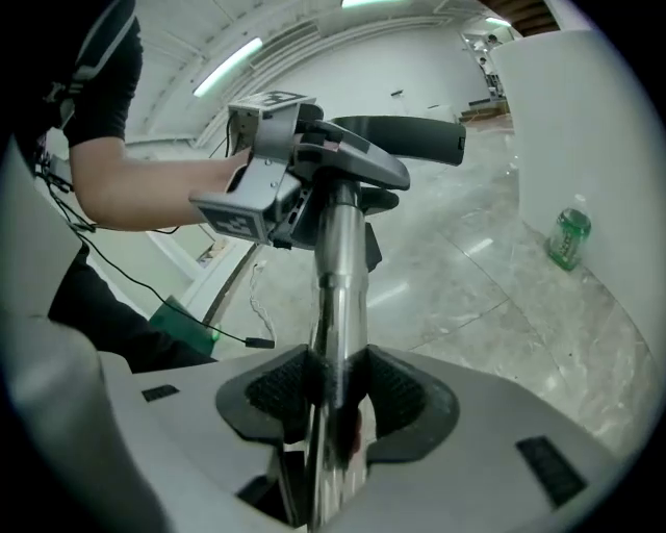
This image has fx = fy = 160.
[INFO] the surface at (450, 258) depth (from camera) (centimeters): 48
[INFO] the surface at (452, 238) distance to camera (centimeters): 53
[INFO] depth at the surface at (438, 209) (centimeters): 69
[INFO] far object the surface at (190, 301) vs the surface at (380, 228): surface at (190, 301)
[INFO] nearer of the surface at (291, 278) and the surface at (467, 192): surface at (467, 192)
[INFO] the surface at (380, 228) to the surface at (452, 238) straight line (centimeters): 42
